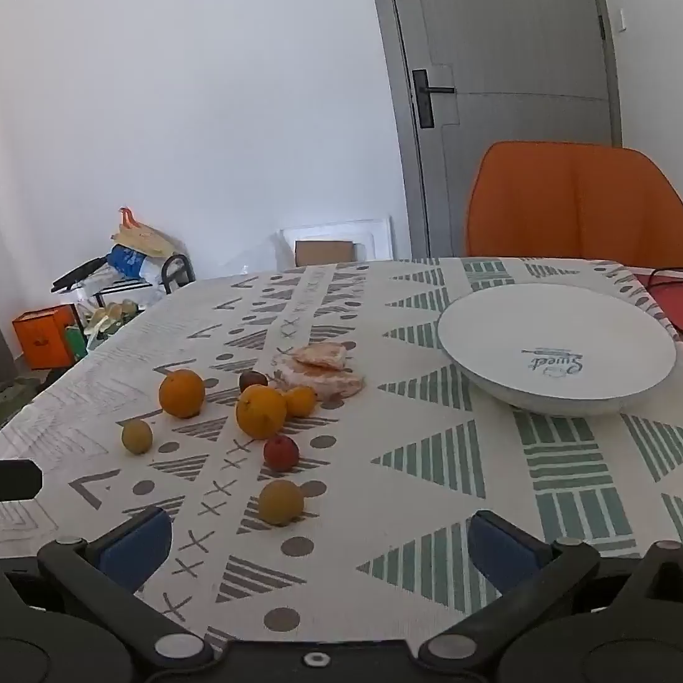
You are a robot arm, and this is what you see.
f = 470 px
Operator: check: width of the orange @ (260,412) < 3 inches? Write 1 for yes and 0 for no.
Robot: 1
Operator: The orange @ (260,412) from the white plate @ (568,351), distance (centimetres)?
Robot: approximately 26.8 centimetres
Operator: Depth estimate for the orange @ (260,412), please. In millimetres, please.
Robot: approximately 331 millimetres
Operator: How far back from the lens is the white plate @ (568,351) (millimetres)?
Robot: approximately 365 millimetres
